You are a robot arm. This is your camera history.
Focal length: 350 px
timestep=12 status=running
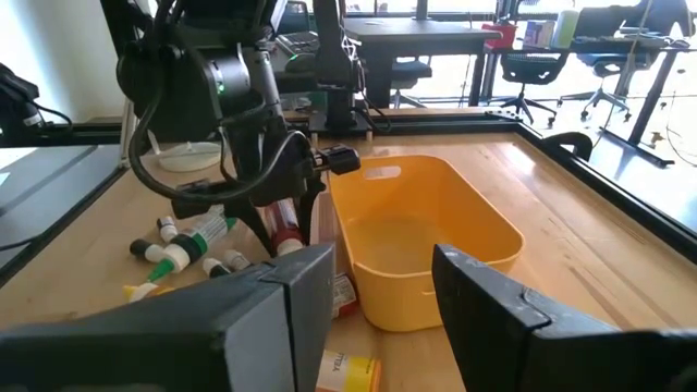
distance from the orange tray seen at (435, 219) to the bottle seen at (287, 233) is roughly 19.0 cm
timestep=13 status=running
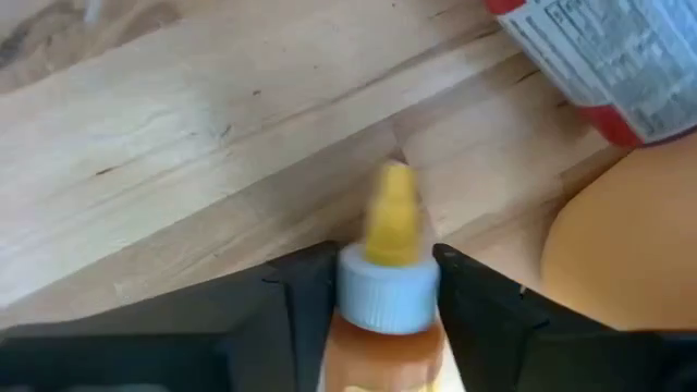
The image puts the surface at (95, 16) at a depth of 8.2 cm.
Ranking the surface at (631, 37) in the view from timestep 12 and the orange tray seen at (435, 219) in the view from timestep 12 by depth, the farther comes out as the surface at (631, 37) in the view from timestep 12.
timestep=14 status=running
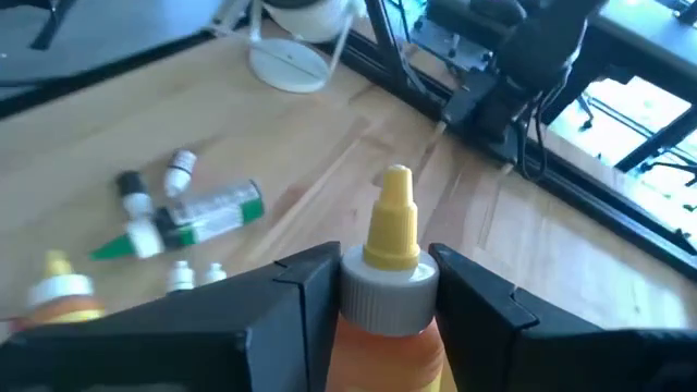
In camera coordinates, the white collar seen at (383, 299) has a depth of 8.5 cm.
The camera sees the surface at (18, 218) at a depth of 24.6 cm.
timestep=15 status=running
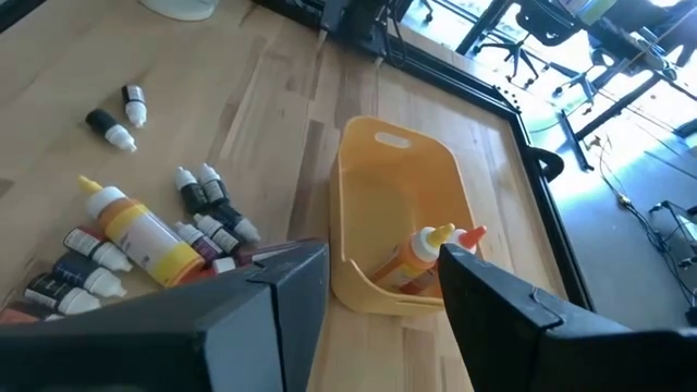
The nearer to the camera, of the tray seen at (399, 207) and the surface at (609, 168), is the tray seen at (399, 207).
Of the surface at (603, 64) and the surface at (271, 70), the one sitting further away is the surface at (603, 64).
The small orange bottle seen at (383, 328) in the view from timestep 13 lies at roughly 8.5 cm from the camera.
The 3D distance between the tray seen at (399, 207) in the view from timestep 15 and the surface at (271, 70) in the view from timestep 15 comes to 25.9 cm.
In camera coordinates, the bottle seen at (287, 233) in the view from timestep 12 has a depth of 35.2 cm.
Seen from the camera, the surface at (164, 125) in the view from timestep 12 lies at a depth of 24.8 cm.
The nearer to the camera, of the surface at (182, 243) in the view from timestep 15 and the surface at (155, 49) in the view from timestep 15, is the surface at (182, 243) in the view from timestep 15.
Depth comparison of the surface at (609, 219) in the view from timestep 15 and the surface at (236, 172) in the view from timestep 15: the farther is the surface at (609, 219) in the view from timestep 15.
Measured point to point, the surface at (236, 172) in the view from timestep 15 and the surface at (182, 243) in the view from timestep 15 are 11.3 cm apart.
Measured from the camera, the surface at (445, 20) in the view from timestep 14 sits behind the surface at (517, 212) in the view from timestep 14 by 27.1 cm.
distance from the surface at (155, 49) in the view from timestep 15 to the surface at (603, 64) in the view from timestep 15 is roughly 402.2 cm
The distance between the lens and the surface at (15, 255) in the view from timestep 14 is 23.2 cm.
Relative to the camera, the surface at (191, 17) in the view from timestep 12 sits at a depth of 25.8 cm.
